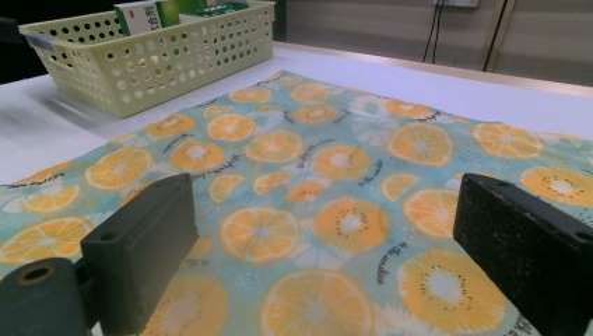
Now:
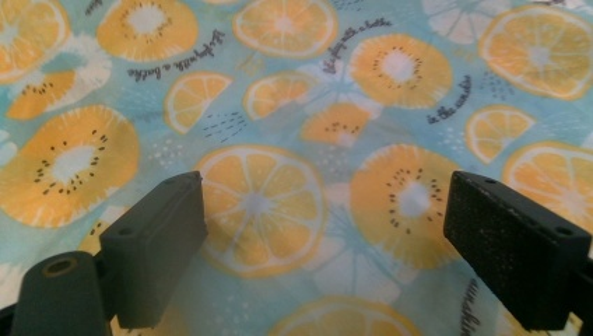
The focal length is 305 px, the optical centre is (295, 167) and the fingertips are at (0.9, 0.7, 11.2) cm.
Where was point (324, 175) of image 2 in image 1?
[298, 216]
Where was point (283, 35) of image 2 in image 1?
[273, 152]
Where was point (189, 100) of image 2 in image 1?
[221, 187]
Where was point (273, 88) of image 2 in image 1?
[268, 179]
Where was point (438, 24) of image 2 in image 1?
[361, 137]
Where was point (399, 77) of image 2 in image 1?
[340, 165]
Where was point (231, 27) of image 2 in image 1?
[243, 152]
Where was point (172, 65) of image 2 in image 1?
[211, 171]
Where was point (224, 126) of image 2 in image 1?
[241, 198]
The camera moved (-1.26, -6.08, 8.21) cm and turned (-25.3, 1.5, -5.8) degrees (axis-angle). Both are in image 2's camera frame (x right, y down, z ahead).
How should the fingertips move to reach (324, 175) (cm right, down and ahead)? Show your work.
Match in image 1: (298, 216)
Lens distortion: small
With the camera's turn undone = (298, 216) rotated by (25.3, -1.5, 5.8) degrees = (292, 78)
Shift in y = 78 − 175 = -97 px
Pixels from centre = 78 − 167 = -89 px
Depth = (focal length × move down − pixels from centre × move ahead) / shift = (305 × (-6.08) − (-89) × 8.21) / (-97) = (-1854.4 − (-730.69)) / (-97) = -1123.71 / (-97) = 11.6 cm
Right of the camera = (x − centre x) × depth / focal length = (324 − 295) × 11.6 / 305 = 1.1 cm
Down from the camera = (y − centre y) × depth / focal length = (175 − 167) × 11.6 / 305 = 0.3 cm
Offset = (right, down, depth) − fingertips = (1.1, 0.3, 11.6) − (0.9, 0.7, 11.2) = (0.2, -0.4, 0.4) cm
Between the fingers? yes
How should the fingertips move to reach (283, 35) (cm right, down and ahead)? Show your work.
Match in image 1: (273, 152)
Lens distortion: small
With the camera's turn undone = (273, 152) rotated by (25.3, -1.5, 5.8) degrees = (271, 1)
Shift in y = 1 − 35 = -34 px
Pixels from centre = 1 − 167 = -166 px
Depth = (focal length × move down − pixels from centre × move ahead) / shift = (305 × (-6.08) − (-166) × 8.21) / (-34) = (-1854.4 − (-1362.86)) / (-34) = -491.54 / (-34) = 14.5 cm
Right of the camera = (x − centre x) × depth / focal length = (283 − 295) × 14.5 / 305 = -0.6 cm
Down from the camera = (y − centre y) × depth / focal length = (35 − 167) × 14.5 / 305 = -6.3 cm
Offset = (right, down, depth) − fingertips = (-0.6, -6.3, 14.5) − (0.9, 0.7, 11.2) = (-1.5, -7.0, 3.3) cm
Between the fingers? no
